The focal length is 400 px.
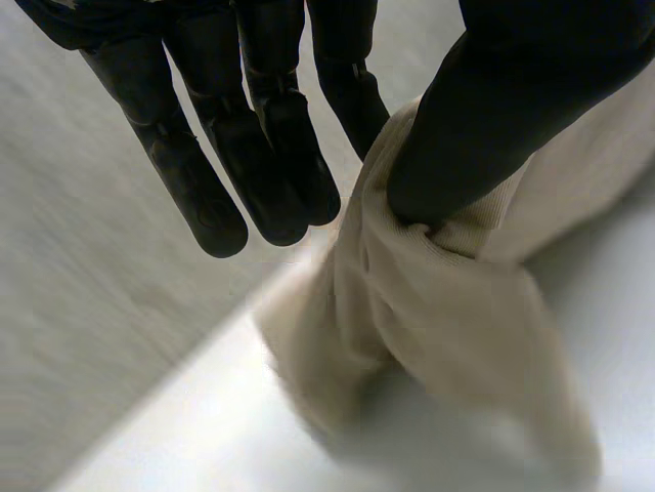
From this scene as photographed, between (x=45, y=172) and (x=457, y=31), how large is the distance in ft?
3.420

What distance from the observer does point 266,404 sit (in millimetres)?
325

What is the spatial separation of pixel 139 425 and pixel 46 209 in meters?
0.298

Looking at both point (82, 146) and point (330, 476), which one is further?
point (82, 146)

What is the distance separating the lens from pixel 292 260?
663mm

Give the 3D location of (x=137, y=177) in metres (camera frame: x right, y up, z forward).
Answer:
(-0.276, 0.104, 0.579)

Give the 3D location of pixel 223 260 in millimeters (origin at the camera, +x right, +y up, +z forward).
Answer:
(-167, -18, 640)

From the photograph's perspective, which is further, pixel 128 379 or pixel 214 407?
pixel 128 379

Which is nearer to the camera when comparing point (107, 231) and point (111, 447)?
point (111, 447)

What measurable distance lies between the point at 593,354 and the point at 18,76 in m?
0.670

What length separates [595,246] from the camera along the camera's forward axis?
0.823ft

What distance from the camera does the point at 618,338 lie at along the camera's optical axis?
19.1 centimetres

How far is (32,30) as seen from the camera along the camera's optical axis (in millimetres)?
524

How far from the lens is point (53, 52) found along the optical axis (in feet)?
1.754

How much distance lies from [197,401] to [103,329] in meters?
0.210

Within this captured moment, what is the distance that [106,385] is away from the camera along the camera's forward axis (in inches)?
20.86

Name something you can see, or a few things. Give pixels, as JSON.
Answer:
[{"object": "tan cloth", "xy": [430, 328]}]

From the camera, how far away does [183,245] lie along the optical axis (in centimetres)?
60.7
